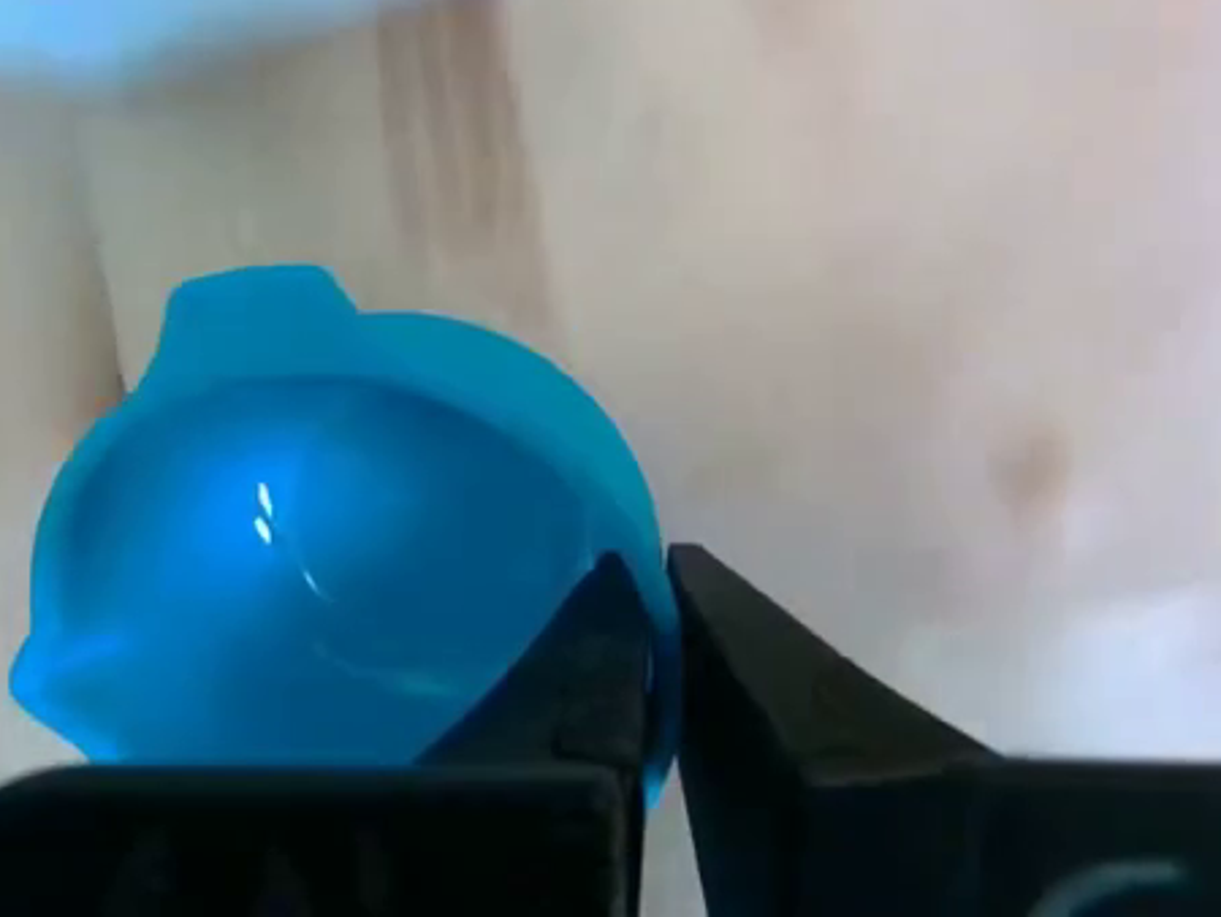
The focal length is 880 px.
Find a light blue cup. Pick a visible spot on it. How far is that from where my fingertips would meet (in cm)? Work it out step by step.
Where the fingertips would meet: pixel (639, 584), depth ≈ 10.9 cm
Light blue cup: pixel (354, 486), depth ≈ 12.2 cm
Ahead = object depth - fingertip depth = 12.2 - 10.9 = 1.3 cm
Right of the fingertips ≈ -3.8 cm
Down from the fingertips ≈ -1.1 cm
Distance = sqrt(ahead^2 + right^2 + down^2) = sqrt(1.3^2 + (-3.8)^2 + (-1.1)^2) = 4.2 cm
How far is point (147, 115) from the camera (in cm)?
18.3
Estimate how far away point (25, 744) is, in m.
0.210
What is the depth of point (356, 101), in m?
0.169
